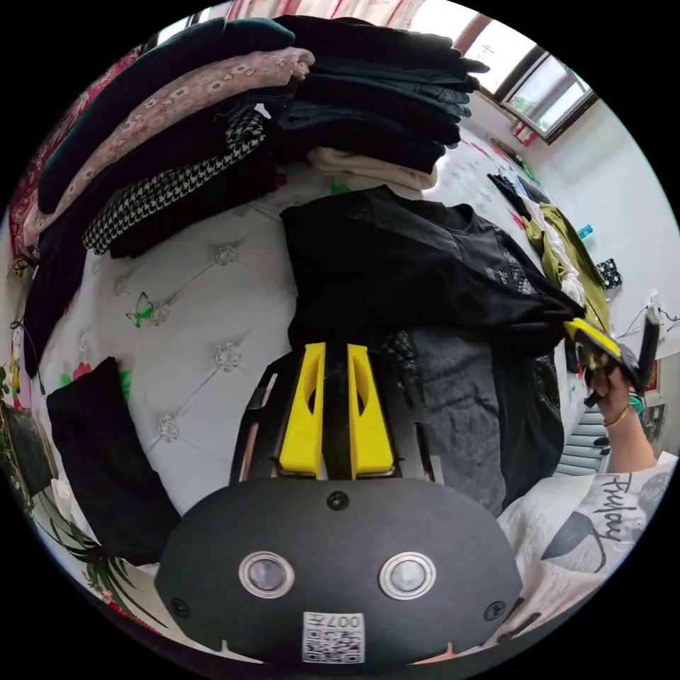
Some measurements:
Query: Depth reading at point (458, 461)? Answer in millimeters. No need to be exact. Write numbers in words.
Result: Two hundred forty-five millimetres.
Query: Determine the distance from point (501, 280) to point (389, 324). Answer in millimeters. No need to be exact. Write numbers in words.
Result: Three hundred eleven millimetres.
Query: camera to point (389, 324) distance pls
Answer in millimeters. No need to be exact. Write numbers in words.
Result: Two hundred fifty millimetres.
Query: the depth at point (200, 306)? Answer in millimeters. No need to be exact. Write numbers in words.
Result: Two hundred thirty-two millimetres.
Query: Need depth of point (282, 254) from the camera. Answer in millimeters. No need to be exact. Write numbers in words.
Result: Two hundred seventy millimetres.
